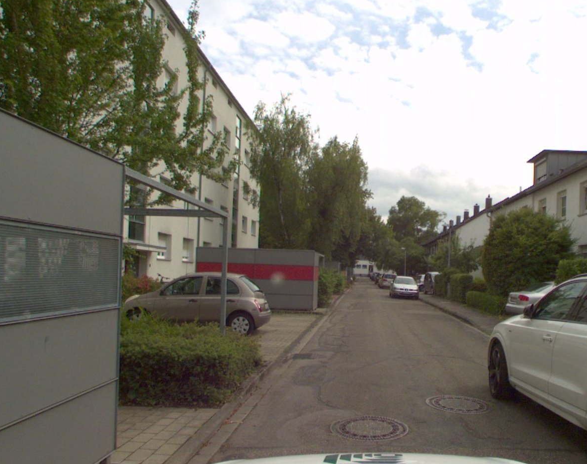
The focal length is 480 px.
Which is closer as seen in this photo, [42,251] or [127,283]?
[42,251]

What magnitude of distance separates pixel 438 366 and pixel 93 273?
5724mm

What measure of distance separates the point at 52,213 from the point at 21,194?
0.28 meters

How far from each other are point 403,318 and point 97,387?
1336 cm

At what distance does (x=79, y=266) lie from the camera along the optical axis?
339 cm

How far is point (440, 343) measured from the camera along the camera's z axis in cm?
1002

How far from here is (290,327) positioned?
13261 millimetres

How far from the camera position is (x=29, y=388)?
9.44ft

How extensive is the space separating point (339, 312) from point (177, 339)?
43.6 ft

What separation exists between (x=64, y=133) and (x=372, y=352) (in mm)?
6882

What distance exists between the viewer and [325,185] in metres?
32.0

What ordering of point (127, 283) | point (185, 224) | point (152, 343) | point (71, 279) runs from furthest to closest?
1. point (185, 224)
2. point (152, 343)
3. point (127, 283)
4. point (71, 279)

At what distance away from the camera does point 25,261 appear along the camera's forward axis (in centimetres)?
289

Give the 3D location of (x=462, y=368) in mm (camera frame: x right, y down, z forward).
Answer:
(2778, 2184, 7357)

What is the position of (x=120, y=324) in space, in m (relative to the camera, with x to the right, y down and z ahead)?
(-1.29, 0.72, 3.89)

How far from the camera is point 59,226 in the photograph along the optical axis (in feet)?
10.5

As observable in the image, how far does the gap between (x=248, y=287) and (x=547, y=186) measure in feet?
59.6

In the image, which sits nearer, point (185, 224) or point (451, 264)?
point (185, 224)

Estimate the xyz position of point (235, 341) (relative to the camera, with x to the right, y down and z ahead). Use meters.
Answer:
(-0.69, 1.40, 6.25)

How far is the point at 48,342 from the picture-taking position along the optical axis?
3.08m

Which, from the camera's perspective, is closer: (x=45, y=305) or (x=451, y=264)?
(x=45, y=305)

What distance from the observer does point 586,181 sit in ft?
62.5

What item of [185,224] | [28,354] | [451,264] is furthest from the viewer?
[451,264]
